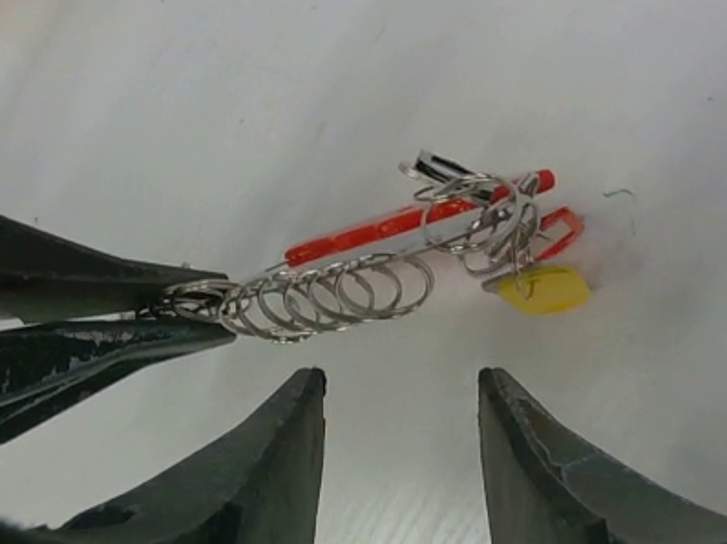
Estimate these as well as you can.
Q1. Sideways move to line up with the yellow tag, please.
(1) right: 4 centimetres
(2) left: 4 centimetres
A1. 1

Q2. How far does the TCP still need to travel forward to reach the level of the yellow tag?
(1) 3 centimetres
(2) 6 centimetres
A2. 2

